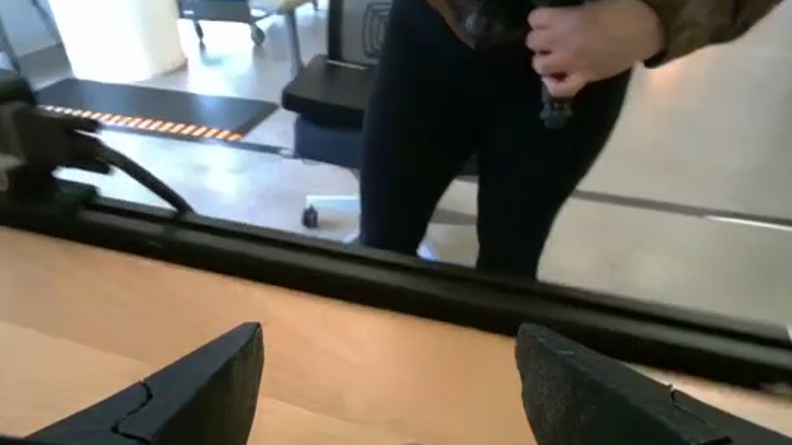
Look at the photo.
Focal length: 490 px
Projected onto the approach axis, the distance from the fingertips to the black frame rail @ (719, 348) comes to 7.9 cm.
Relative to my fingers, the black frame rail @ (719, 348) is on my right.
